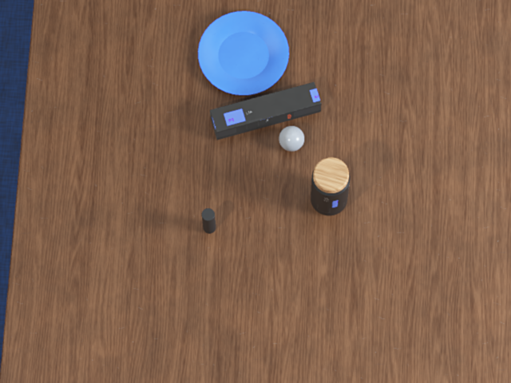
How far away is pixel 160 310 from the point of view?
3.089 metres

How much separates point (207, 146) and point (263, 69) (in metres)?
0.171

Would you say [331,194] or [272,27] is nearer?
[331,194]

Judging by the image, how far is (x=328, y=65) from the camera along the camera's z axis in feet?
10.585

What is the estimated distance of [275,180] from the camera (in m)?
3.160

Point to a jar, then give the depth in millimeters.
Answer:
[330, 187], 3017 millimeters

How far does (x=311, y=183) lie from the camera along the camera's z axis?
3.056 meters

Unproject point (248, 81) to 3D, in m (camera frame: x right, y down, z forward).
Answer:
(-0.012, -0.189, 3.209)

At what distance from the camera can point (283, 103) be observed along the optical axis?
316.1cm

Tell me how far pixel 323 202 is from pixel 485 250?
11.29 inches

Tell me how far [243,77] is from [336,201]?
0.993ft

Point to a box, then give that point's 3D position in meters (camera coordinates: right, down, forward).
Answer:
[265,110], at (0.017, -0.137, 3.157)

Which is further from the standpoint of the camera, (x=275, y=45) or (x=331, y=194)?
(x=275, y=45)

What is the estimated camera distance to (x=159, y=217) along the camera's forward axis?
314.1 cm

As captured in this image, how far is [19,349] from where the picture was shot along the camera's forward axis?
10.075 ft

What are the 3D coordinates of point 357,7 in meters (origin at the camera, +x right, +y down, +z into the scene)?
(0.178, -0.321, 3.260)

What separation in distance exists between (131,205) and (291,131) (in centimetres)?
29.8

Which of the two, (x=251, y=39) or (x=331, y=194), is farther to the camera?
(x=251, y=39)

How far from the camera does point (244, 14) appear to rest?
3243 millimetres
